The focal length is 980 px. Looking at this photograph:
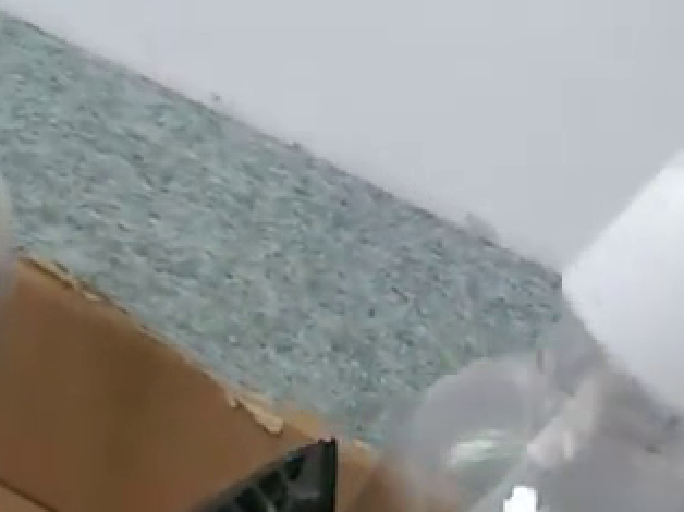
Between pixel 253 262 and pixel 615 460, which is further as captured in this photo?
pixel 253 262

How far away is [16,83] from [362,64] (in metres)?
0.102

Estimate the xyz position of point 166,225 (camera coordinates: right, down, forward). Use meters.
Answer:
(-0.047, -0.008, 0.272)

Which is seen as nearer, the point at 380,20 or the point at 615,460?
the point at 615,460

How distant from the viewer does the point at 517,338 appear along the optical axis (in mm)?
278

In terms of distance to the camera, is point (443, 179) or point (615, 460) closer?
point (615, 460)

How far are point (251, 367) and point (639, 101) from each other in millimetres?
137

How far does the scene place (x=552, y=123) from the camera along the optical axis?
0.956ft

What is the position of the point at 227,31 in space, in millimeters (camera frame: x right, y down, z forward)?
(-35, -70, 311)

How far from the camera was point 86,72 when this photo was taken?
1.046ft

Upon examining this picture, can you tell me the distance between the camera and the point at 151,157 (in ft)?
0.964

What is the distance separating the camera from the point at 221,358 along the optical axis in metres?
0.239

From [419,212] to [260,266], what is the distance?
67mm

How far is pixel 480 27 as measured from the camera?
0.286 metres

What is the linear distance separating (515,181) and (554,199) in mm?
13

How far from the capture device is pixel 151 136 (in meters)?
0.302

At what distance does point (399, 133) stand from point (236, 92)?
54 millimetres

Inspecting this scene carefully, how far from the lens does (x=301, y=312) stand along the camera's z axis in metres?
0.260

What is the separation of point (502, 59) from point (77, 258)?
13.2 centimetres

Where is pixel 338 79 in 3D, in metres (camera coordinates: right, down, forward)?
(-0.001, -0.055, 0.306)

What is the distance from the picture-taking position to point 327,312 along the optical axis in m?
0.263
